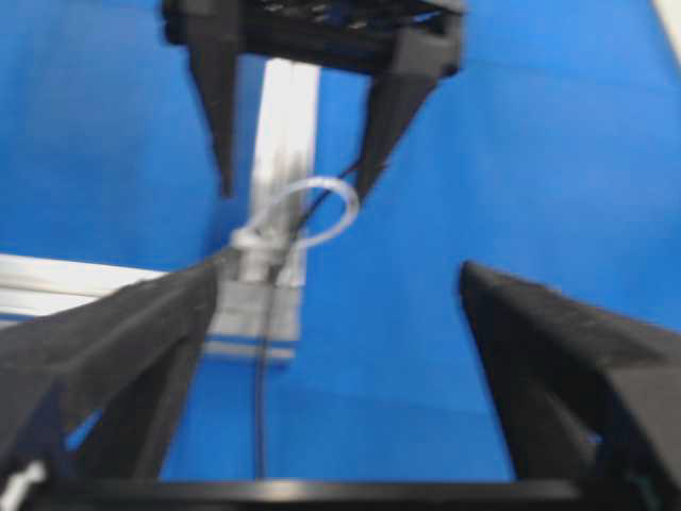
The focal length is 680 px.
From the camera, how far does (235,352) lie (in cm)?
32.0

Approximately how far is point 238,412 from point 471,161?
23.0 cm

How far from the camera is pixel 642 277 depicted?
0.408 metres

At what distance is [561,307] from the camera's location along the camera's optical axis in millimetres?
110

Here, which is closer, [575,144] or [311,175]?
[311,175]

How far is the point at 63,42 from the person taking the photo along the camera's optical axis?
1.450 ft

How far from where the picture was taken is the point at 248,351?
1.051ft

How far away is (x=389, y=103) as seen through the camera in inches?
10.01

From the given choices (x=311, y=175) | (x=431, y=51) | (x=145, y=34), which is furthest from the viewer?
(x=145, y=34)

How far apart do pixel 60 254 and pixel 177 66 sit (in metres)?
0.164

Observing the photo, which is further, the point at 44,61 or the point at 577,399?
the point at 44,61

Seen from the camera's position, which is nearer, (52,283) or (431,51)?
(431,51)

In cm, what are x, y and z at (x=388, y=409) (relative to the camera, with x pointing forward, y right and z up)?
(32.8, 2.9, -7.7)

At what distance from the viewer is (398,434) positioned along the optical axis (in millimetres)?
321

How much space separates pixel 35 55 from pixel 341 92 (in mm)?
198

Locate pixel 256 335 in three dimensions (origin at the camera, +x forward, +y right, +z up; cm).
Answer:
(31.0, -3.3, -3.9)

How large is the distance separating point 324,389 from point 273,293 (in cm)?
5.3

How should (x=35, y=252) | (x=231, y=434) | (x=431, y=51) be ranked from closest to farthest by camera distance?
1. (x=431, y=51)
2. (x=231, y=434)
3. (x=35, y=252)

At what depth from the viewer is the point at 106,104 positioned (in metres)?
0.415

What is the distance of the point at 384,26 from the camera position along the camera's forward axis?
266mm

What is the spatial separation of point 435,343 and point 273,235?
10.2cm

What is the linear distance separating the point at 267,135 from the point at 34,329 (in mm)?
310

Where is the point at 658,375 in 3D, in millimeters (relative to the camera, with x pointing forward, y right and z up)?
(79, 39, -15)
